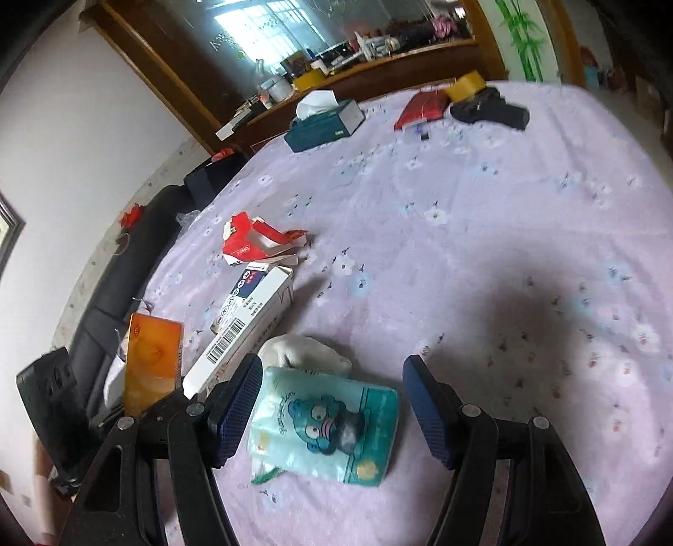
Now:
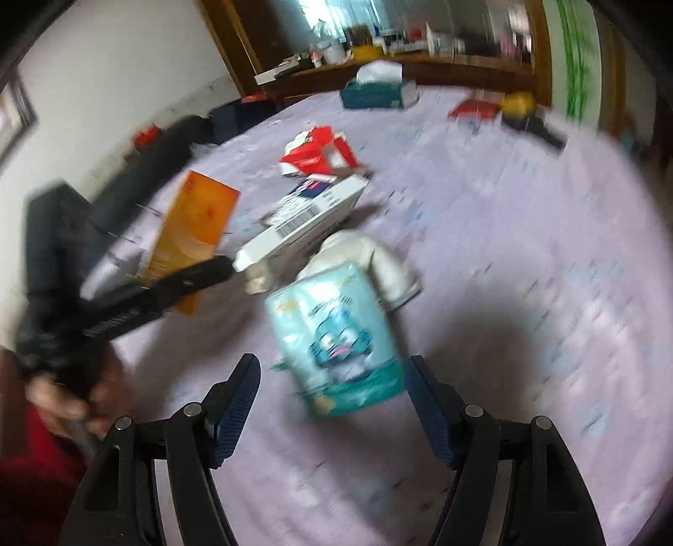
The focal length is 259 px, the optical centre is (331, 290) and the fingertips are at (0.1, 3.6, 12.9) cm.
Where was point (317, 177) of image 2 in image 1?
[254, 266]
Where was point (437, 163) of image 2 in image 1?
[382, 200]
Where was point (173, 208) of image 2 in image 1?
[129, 351]
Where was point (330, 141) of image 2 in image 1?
[250, 228]
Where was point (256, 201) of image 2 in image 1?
[219, 291]
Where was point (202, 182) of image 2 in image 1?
[146, 323]
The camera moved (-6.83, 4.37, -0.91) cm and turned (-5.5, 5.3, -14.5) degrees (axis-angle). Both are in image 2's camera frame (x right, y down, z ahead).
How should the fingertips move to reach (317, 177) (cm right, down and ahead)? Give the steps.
Match in image 1: (254, 266)
Lens distortion: small
Without the rotation = (254, 266) rotated by (5.5, -5.3, 14.5) degrees = (238, 217)
Parallax in x = 238 - 317 = -79 px
Pixels from centre = 238 - 331 = -93 px
Depth = (focal length * move right - pixels from centre * move ahead) / parallax = (259 * (-6.83) - (-93) * (-0.91)) / (-79) = (-1768.97 - 84.63) / (-79) = -1853.6 / (-79) = 23.5 cm
Right of the camera ~ -1.4 cm
Down from the camera ~ -10.9 cm
Offset = (right, down, depth) - fingertips = (-1.4, -10.9, 23.5) - (0.1, 3.6, 12.9) = (-1.5, -14.5, 10.6) cm
Between the fingers? no
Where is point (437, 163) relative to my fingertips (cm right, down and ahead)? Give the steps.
Match in image 1: (382, 200)
Lens distortion: too large to triangulate
Estimated depth ~ 25.4 cm
Right of the camera ~ 12.1 cm
Down from the camera ~ -14.6 cm
Offset = (right, down, depth) - fingertips = (12.1, -14.6, 25.4) - (0.1, 3.6, 12.9) = (12.0, -18.2, 12.5) cm
Between the fingers? no
